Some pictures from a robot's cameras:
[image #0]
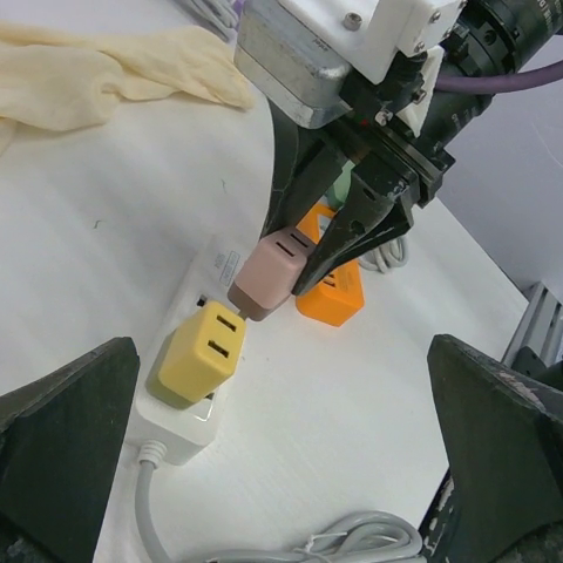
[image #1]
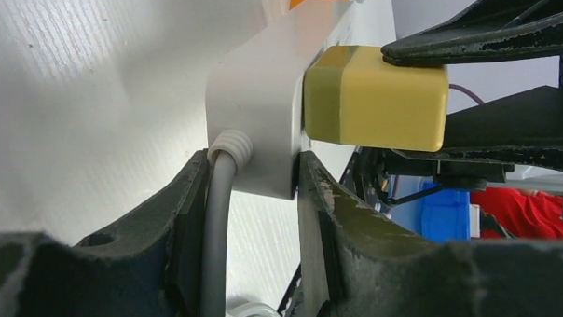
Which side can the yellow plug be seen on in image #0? Left
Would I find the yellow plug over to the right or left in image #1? Right
